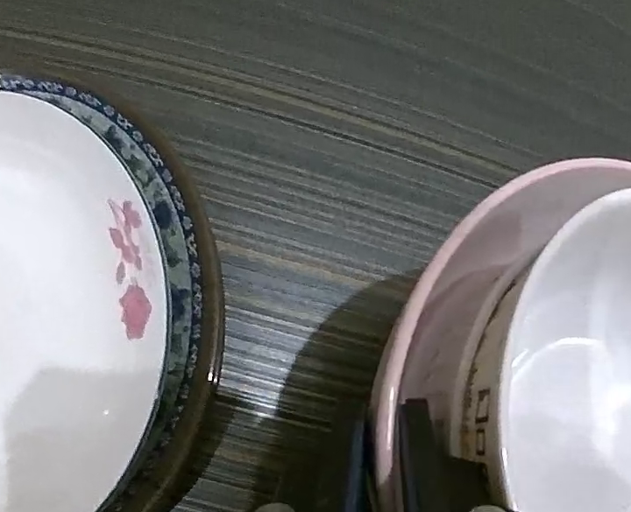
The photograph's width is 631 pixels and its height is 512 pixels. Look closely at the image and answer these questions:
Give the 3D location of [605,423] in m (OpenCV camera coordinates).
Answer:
(0.086, 0.051, 0.140)

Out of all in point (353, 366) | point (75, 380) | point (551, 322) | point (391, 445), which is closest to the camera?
point (391, 445)

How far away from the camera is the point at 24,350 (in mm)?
167

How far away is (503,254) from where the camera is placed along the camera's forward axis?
138 millimetres

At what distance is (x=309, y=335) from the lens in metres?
0.196

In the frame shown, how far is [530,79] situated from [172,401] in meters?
0.228

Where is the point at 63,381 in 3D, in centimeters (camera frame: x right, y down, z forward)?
(-8.6, 4.1, 16.5)

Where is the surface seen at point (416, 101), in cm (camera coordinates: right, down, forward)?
(4.5, -7.1, 23.6)

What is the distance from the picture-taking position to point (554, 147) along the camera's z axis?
24.3 centimetres

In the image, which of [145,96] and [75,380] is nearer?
[75,380]

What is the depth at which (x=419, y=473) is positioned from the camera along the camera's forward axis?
0.090 m

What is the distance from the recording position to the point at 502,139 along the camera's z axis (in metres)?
0.238

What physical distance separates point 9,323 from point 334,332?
120 mm

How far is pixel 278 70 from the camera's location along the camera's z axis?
230mm

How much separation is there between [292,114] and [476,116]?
0.284 feet

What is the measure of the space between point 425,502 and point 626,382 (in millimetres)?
96

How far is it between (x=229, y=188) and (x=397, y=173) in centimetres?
7.0

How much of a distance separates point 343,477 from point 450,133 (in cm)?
18.1

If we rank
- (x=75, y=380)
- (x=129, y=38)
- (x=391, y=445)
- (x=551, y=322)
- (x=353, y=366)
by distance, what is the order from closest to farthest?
(x=391, y=445)
(x=551, y=322)
(x=75, y=380)
(x=353, y=366)
(x=129, y=38)

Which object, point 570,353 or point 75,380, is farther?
point 75,380

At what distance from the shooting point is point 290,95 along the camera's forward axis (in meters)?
0.227

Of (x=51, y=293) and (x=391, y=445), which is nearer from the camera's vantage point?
(x=391, y=445)

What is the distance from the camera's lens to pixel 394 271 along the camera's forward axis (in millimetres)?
209
